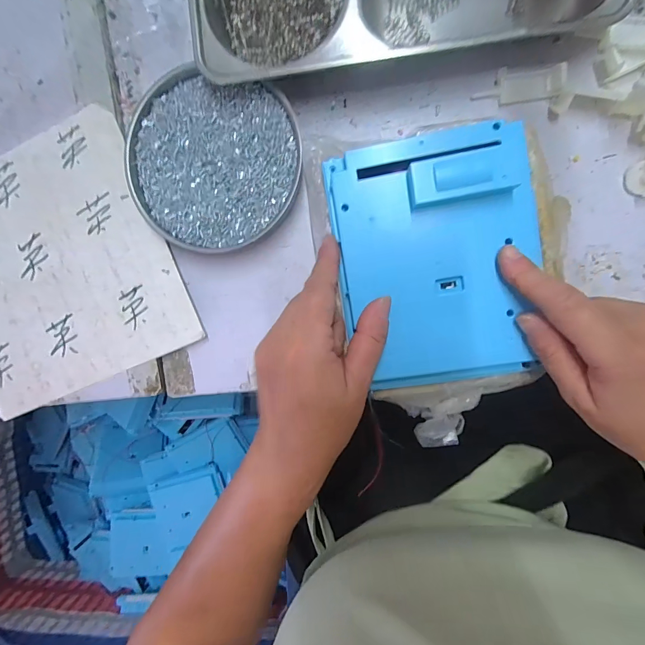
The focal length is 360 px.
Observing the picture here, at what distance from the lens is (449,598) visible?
187 mm

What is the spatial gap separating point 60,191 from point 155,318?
0.440 feet

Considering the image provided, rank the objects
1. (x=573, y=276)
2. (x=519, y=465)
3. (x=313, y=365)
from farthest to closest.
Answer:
(x=519, y=465)
(x=573, y=276)
(x=313, y=365)

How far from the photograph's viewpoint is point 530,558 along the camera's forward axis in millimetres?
203

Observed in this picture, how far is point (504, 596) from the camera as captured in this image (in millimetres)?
186

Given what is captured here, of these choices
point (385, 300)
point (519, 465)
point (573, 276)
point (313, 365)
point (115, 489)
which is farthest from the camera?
point (115, 489)

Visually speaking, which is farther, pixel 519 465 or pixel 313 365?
pixel 519 465

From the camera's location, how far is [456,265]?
0.231 metres

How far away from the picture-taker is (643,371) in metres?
0.179

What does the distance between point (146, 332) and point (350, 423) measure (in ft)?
0.647

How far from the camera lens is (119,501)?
75.0 cm

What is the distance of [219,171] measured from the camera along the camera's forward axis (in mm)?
284

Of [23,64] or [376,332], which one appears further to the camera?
[23,64]

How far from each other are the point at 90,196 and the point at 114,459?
2.067 feet

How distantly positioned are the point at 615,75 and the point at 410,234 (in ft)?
0.624

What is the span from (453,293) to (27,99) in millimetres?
382

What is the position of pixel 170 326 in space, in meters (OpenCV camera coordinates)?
(-0.130, 0.003, 0.309)

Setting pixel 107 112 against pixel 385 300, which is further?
pixel 107 112

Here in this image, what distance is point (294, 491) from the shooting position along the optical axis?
221 millimetres

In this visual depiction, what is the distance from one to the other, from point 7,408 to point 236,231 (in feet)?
0.902

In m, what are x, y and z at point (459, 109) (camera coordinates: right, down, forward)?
(0.104, -0.161, 0.273)

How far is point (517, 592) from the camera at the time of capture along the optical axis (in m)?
0.187

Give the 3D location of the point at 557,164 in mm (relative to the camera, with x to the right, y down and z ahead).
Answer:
(176, -118, 271)
